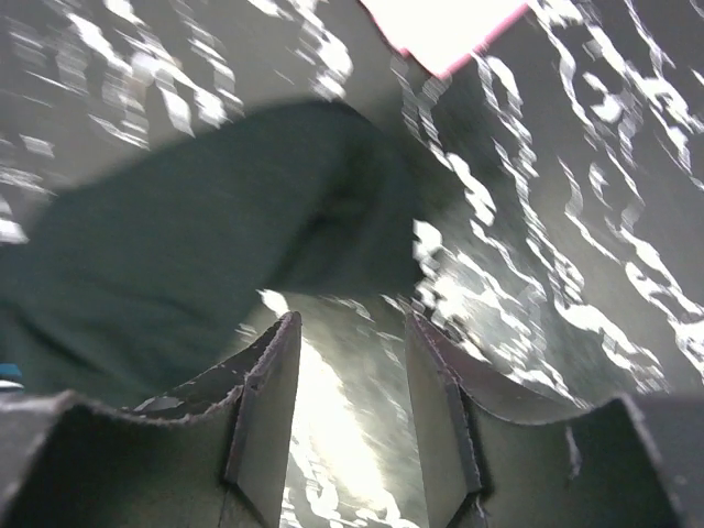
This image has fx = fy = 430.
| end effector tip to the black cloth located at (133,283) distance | 29.2 cm |
